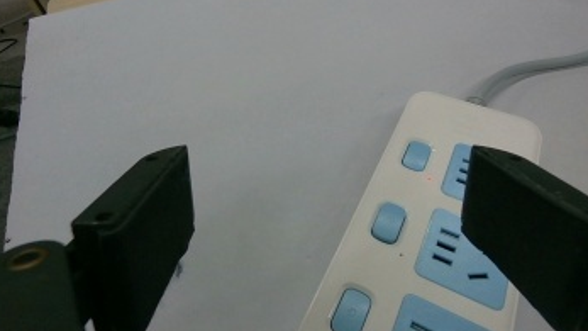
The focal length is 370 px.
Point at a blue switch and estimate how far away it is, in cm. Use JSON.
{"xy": [353, 306], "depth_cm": 14.0}
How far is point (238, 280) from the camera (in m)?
0.177
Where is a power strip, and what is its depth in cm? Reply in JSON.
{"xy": [412, 289], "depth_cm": 14.3}
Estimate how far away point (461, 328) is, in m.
0.132
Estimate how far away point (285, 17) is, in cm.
32.1
